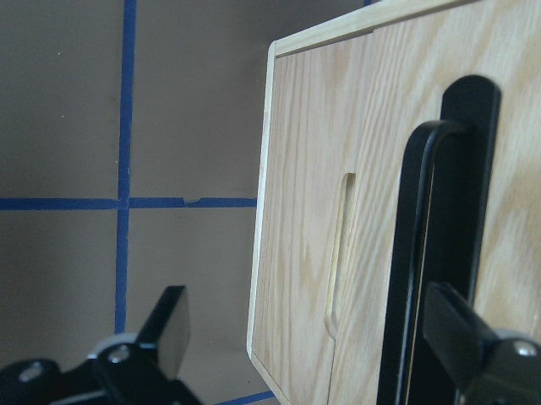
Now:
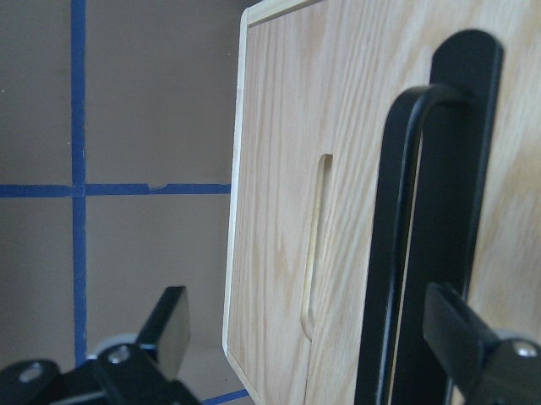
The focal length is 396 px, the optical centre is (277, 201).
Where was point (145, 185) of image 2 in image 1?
[181, 198]
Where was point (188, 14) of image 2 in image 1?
[222, 47]
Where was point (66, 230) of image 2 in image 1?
[111, 239]
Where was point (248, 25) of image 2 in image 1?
[276, 56]
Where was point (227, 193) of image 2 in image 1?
[254, 206]
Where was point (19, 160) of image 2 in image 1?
[74, 177]
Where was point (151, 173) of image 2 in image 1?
[187, 188]
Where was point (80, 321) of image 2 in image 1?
[120, 322]
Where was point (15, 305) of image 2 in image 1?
[64, 306]
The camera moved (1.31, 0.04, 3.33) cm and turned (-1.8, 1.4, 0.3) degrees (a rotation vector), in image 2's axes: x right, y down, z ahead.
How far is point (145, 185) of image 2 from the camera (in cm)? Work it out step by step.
Match in image 1: (181, 198)
Lens distortion: small
Without the rotation = (181, 198) rotated by (1.8, -1.4, -0.3) degrees = (171, 186)
Shift in x = 171 - 145 = 26 px
Pixels from centre = 171 - 277 = -106 px
Depth = (focal length * move right - pixels from centre * move ahead) / shift = (396 * 1.31 - (-106) * 3.33) / 26 = (518.76 - (-352.98)) / 26 = 871.74 / 26 = 33.5 cm
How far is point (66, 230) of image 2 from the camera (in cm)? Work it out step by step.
Match in image 1: (111, 239)
Lens distortion: small
Without the rotation = (111, 239) rotated by (1.8, -1.4, -0.3) degrees = (100, 228)
Shift in x = 100 - 66 = 34 px
Pixels from centre = 100 - 277 = -177 px
Depth = (focal length * move right - pixels from centre * move ahead) / shift = (396 * 1.31 - (-177) * 3.33) / 34 = (518.76 - (-589.41)) / 34 = 1108.17 / 34 = 32.6 cm
